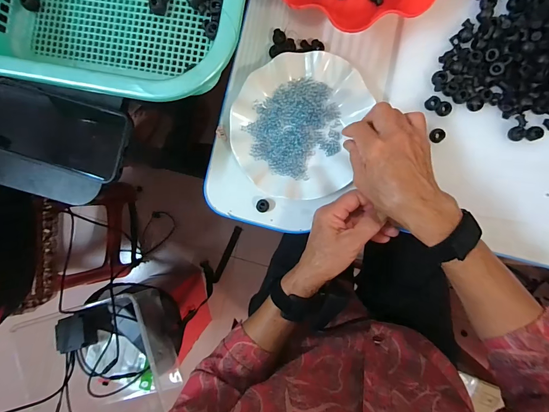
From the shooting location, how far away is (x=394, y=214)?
0.32 m

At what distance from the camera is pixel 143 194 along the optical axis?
3.652 ft

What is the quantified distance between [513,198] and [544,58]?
6.46 inches

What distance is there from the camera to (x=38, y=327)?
2.244 ft

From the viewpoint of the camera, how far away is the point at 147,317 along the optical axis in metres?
0.72

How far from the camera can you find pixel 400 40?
1.336ft

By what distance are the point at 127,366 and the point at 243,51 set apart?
2.576 ft

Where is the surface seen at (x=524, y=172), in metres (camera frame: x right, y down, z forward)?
(0.311, -0.041, 0.400)

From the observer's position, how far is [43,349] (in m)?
0.68

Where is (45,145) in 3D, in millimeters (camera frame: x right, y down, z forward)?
(-305, -80, 400)

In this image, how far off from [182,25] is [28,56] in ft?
0.58

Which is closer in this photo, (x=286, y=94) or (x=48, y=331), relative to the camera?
(x=286, y=94)

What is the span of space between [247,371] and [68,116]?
0.42m

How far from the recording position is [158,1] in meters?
0.32

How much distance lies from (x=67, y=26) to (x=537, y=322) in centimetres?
56.8

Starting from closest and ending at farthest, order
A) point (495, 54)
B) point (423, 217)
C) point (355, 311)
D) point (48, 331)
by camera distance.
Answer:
point (423, 217) → point (495, 54) → point (355, 311) → point (48, 331)

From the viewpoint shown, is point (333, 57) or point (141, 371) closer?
point (333, 57)

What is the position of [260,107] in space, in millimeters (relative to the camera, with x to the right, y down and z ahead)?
(-20, -131, 412)

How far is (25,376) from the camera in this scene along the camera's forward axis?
644mm

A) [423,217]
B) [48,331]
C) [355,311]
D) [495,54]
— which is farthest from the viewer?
[48,331]

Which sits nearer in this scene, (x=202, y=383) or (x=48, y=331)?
(x=202, y=383)

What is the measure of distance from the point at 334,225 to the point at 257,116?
177 millimetres

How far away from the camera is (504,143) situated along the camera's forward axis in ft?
1.31
